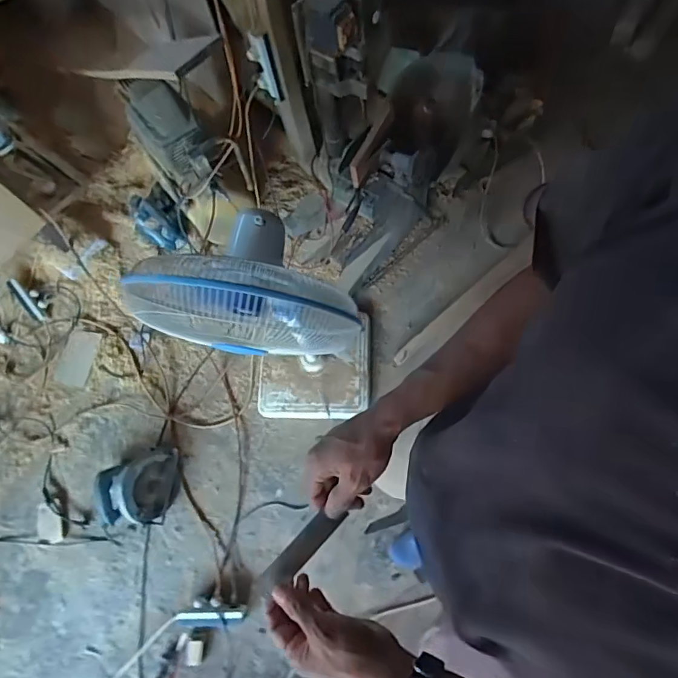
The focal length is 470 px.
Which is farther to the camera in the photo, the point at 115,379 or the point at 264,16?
the point at 115,379

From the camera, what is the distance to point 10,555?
1474 millimetres

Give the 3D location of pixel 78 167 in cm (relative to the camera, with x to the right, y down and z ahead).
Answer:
(-111.3, -73.0, 202.0)

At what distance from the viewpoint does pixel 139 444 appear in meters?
1.56

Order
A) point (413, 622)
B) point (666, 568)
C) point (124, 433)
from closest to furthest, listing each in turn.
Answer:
point (666, 568)
point (413, 622)
point (124, 433)

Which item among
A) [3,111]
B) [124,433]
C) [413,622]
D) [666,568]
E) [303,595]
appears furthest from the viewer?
[3,111]

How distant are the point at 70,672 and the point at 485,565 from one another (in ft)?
5.13

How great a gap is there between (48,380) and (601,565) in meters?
1.86

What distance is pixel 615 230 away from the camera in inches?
10.57

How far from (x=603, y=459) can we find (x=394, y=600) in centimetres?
128.9

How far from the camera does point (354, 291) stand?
5.552 ft

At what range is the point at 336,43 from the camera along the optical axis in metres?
1.02

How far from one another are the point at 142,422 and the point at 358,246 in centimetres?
92.5

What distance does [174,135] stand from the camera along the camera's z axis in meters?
1.46

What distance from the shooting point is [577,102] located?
1747mm

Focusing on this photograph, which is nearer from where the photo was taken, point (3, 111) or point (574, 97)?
point (574, 97)

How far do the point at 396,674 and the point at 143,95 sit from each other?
160.6 centimetres

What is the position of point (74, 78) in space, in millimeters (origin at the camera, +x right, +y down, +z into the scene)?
(-1232, -1212, 2200)

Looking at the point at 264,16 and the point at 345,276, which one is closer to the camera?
the point at 264,16

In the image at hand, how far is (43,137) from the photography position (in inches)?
81.09

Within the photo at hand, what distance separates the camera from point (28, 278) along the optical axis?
175.8cm

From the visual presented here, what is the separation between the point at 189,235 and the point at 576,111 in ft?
4.94

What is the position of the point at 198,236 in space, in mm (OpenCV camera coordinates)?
(-510, -374, 1723)
